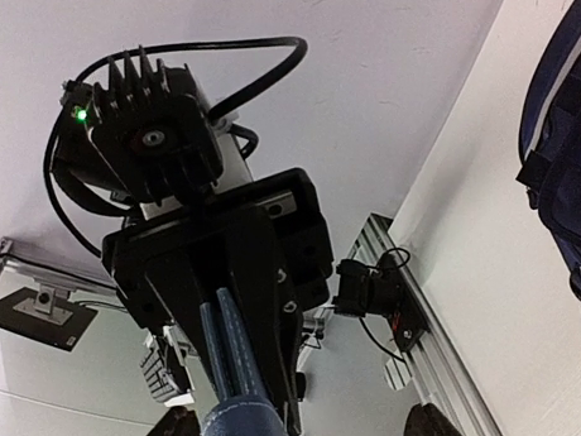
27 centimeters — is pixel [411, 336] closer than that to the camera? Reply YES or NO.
NO

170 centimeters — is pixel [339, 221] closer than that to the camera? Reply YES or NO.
YES

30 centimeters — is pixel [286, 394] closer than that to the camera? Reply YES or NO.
YES

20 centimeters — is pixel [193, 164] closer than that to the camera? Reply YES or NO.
YES

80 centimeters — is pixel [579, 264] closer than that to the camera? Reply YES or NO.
YES

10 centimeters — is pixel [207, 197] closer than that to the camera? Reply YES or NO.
NO

